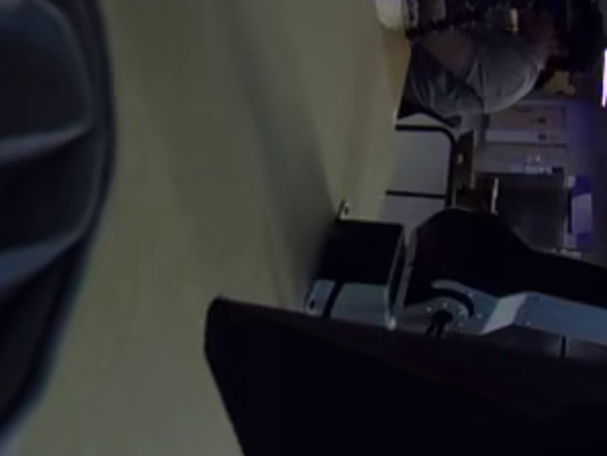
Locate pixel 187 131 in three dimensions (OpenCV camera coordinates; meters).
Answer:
(-0.052, -0.043, 0.311)

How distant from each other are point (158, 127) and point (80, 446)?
13.3cm

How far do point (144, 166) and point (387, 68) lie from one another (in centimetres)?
50.1

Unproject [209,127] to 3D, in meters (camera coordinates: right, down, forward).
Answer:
(-0.045, -0.047, 0.332)

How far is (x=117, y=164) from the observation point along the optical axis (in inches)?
10.25

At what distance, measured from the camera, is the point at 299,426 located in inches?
3.46

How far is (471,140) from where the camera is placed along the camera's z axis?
2.806 meters

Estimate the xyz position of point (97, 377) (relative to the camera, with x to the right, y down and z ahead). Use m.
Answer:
(-0.077, 0.059, 0.263)

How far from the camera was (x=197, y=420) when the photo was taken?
35.6 centimetres

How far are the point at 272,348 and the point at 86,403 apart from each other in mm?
188

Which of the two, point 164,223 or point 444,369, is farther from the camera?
point 164,223

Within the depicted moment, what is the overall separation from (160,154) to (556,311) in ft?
1.100

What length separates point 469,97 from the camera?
194.5 cm

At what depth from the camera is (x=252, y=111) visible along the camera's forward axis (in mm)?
381

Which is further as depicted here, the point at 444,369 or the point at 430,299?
the point at 430,299

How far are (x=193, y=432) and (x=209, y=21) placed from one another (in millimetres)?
205

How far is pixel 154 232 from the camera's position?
11.46 inches

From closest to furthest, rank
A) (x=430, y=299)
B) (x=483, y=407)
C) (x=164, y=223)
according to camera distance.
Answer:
(x=483, y=407), (x=164, y=223), (x=430, y=299)

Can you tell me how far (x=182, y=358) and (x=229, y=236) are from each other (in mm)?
71

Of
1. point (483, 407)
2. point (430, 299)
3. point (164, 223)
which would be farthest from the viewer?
point (430, 299)

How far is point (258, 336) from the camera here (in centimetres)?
9.7

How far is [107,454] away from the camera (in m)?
0.278
